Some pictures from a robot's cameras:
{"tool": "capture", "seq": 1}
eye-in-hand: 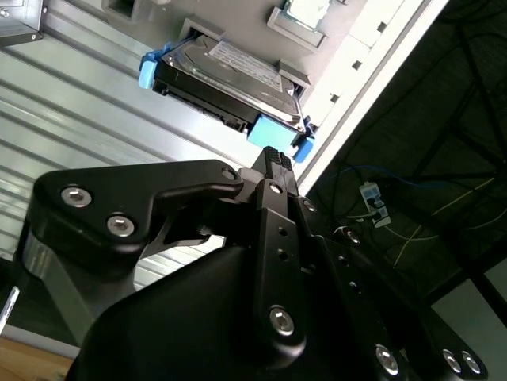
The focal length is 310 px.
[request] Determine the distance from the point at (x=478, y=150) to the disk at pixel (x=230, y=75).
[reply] 1.133 m.
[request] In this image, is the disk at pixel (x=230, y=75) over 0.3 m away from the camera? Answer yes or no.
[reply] No.
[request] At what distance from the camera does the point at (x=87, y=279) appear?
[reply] 0.070 m.
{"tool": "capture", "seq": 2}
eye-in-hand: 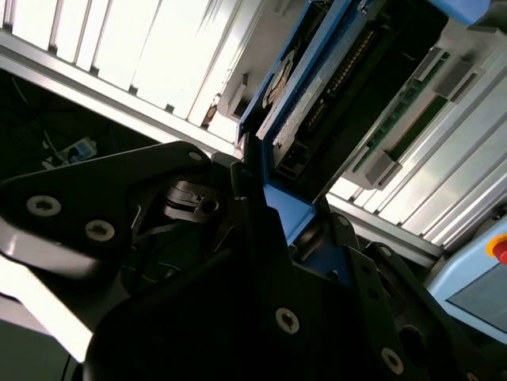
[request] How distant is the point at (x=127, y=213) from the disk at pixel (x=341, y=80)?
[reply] 0.089 m.
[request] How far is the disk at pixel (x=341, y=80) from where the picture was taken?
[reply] 0.117 m.
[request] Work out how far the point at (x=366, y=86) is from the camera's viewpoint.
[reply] 0.114 m.
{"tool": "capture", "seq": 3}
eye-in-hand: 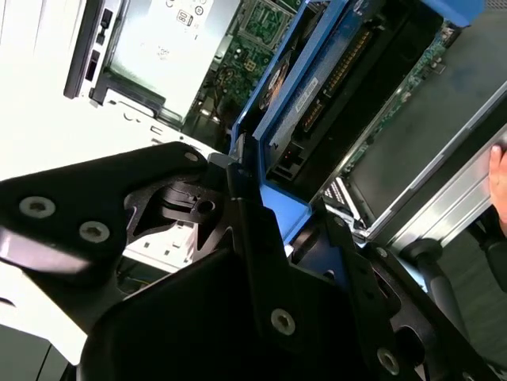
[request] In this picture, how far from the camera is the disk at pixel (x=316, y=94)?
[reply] 0.126 m.
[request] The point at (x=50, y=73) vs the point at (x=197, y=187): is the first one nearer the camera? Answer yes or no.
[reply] No.
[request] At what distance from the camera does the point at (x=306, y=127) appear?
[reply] 0.132 m.
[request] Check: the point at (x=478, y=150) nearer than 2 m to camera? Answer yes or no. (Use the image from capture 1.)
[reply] Yes.
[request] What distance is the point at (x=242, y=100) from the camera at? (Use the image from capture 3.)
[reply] 0.425 m.
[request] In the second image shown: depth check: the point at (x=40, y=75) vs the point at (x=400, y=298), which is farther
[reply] The point at (x=40, y=75).
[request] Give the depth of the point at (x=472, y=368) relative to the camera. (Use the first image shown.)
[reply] 0.081 m.
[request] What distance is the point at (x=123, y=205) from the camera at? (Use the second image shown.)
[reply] 0.077 m.
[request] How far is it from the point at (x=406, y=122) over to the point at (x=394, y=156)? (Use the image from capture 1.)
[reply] 0.146 m.
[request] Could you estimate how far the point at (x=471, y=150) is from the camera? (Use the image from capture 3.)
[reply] 0.298 m.
